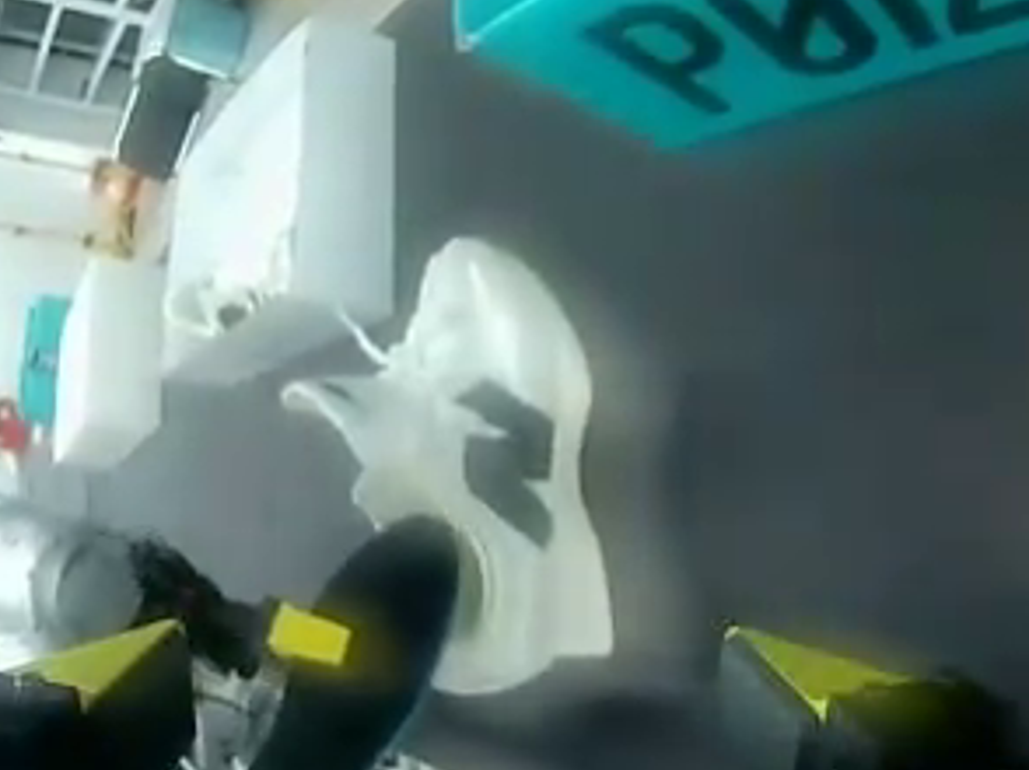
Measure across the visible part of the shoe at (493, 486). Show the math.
Actual span ~ 22.5 cm
Edges: (409, 328), (583, 655)
Span in pixels = sqrt((583 - 409)**2 + (655 - 328)**2) = 370 px
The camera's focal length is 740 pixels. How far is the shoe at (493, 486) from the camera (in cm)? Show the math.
Distance = focal length * actual span / span in pixels = 740 * 22.5 / 370 = 45.0 cm
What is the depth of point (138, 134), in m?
1.684
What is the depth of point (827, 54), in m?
0.286
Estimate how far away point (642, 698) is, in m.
0.383
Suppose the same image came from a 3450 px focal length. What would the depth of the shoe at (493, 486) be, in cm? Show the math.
Distance = focal length * actual span / span in pixels = 3450 * 22.5 / 370 = 209.8 cm
